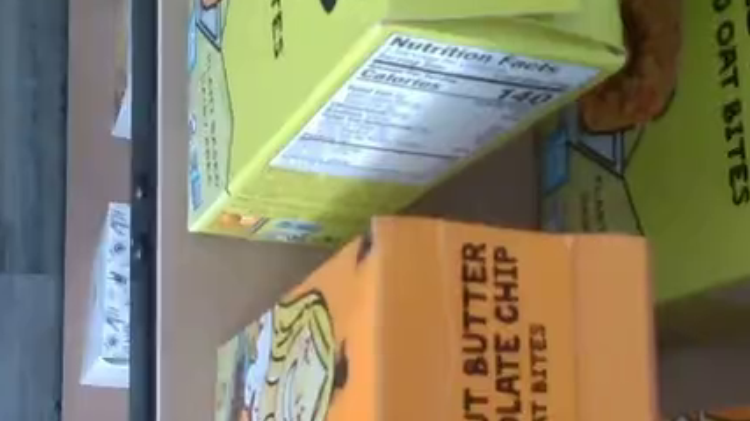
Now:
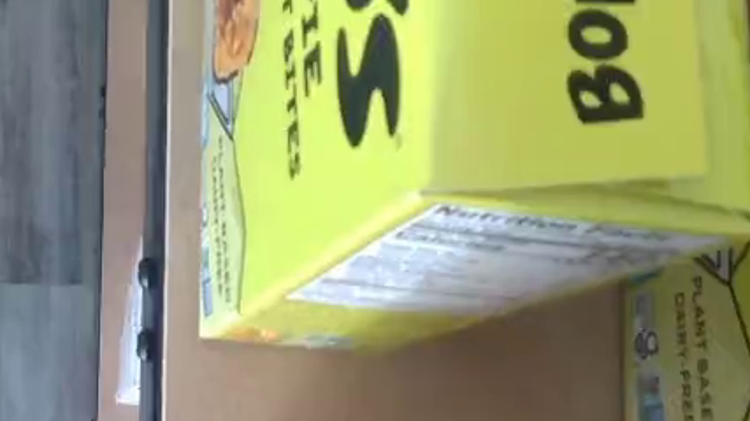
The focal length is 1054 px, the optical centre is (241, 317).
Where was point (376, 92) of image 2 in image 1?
out of view
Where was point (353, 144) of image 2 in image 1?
[328, 10]
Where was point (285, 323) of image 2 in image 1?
[263, 203]
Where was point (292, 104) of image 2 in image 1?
[276, 0]
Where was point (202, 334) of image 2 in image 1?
[191, 228]
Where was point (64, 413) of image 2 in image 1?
[28, 397]
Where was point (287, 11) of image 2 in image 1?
out of view
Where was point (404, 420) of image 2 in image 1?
hidden
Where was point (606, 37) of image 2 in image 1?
out of view
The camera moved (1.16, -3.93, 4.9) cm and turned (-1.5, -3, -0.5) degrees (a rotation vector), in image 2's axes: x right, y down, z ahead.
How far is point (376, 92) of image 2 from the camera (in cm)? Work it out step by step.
In image 1: out of view, so can't triangulate
Depth ~ 14.4 cm
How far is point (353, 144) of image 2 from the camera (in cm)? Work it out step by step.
In image 1: (328, 10)
Lens distortion: small
Corrected for the turn = (328, 10) rotated by (1.5, 3, 0.5) degrees = (388, -21)
Shift in y = -21 - 144 = -165 px
Pixels from centre = -21 - 317 = -338 px
Depth = (focal length * move down - pixels from centre * move ahead) / shift = (1054 * (-3.93) - (-338) * 4.9) / (-165) = (-4142.22 - (-1656.2)) / (-165) = -2486.02 / (-165) = 15.1 cm
